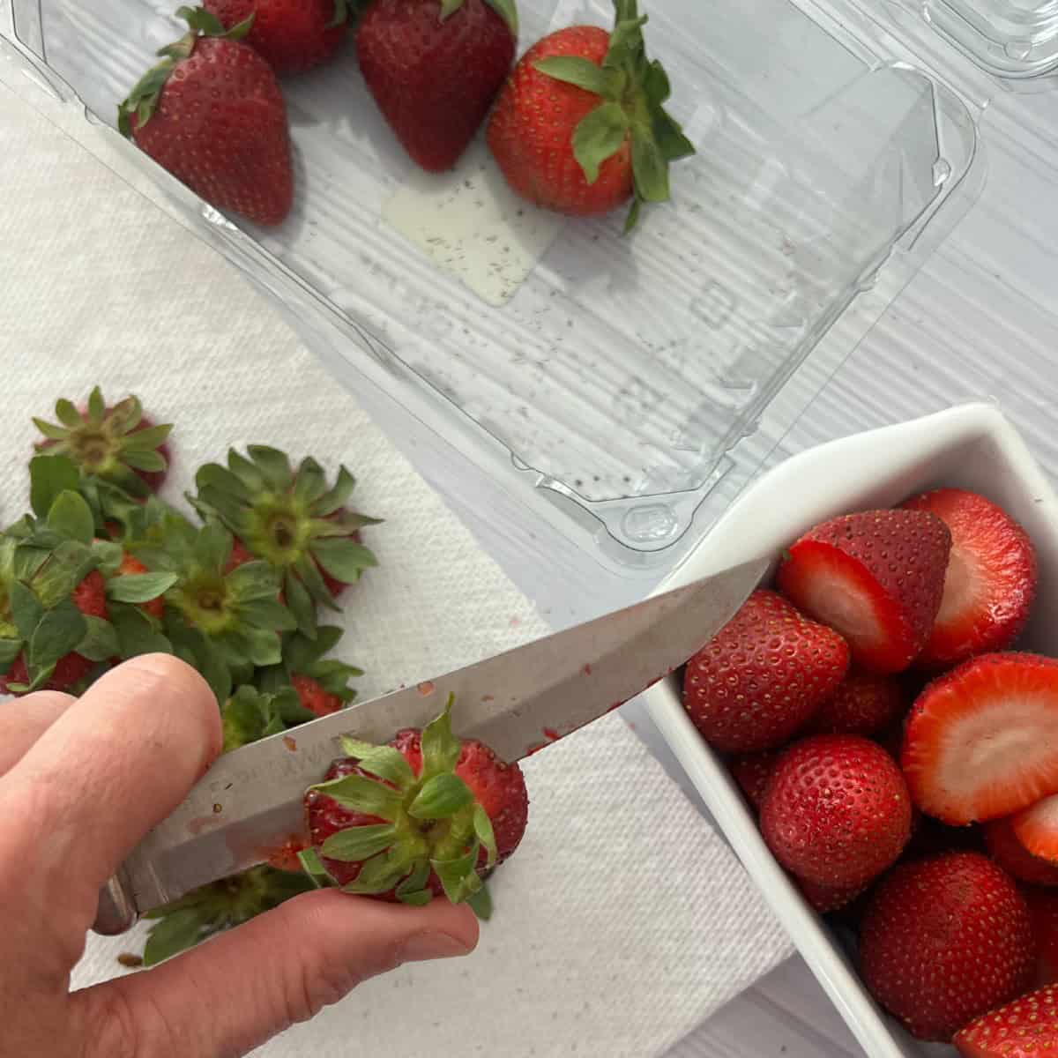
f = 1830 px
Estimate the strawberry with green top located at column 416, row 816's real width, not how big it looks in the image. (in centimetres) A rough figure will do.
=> 4
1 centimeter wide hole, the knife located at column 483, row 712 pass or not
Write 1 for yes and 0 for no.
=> 0
